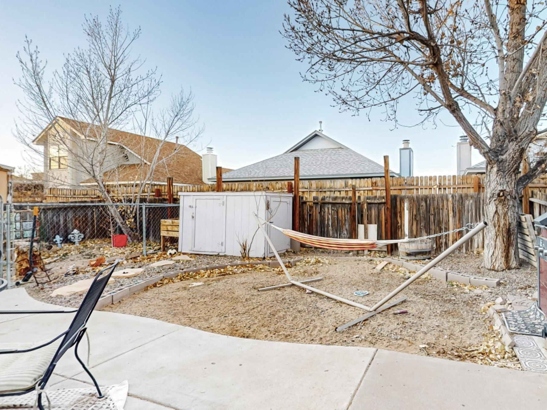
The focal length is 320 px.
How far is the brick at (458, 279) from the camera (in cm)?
473.8
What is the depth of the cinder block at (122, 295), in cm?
412.5
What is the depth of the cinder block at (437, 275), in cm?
505.1
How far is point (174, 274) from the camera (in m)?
5.223
